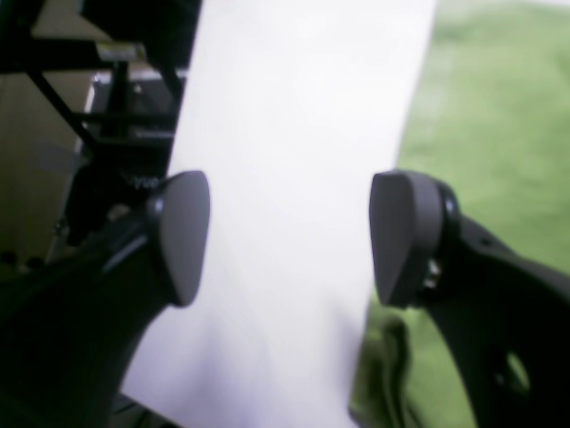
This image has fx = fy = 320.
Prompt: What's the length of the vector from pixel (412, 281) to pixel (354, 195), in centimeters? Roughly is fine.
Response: 13 cm

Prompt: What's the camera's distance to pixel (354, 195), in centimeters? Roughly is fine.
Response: 20 cm

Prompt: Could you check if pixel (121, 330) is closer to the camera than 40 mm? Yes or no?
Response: no

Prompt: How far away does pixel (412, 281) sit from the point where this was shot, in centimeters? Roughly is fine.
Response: 8 cm

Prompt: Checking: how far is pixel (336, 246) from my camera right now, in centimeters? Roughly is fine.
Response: 20 cm

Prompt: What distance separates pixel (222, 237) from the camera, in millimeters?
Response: 247 mm

